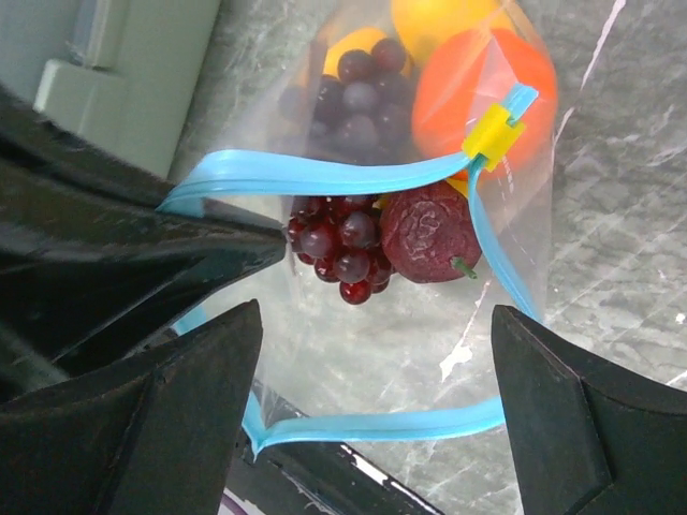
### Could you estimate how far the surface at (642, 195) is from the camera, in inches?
about 11 in

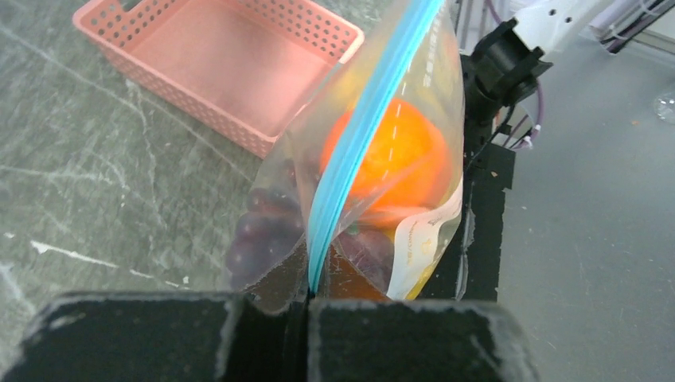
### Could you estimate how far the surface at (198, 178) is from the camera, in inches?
about 17 in

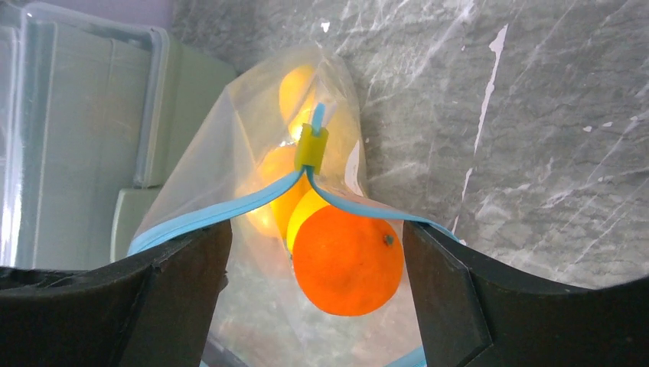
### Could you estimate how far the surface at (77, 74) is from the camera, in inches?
about 12 in

